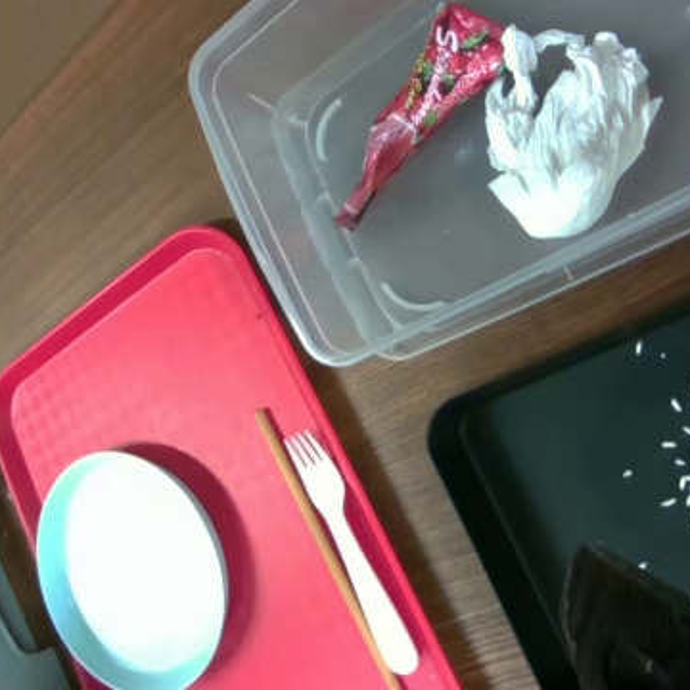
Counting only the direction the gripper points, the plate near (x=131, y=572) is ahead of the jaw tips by 11.7 inches.
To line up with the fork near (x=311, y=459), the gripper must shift right.
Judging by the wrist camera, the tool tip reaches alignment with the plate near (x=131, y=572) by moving down.
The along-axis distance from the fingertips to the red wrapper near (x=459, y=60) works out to 12.1 inches.
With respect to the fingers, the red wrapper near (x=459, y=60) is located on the right.
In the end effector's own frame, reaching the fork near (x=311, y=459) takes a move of 1.1 inches to the right, 6.5 inches down and 10.5 inches forward.
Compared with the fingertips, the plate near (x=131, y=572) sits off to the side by 4.2 inches to the left.
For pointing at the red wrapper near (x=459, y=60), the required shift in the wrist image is up.
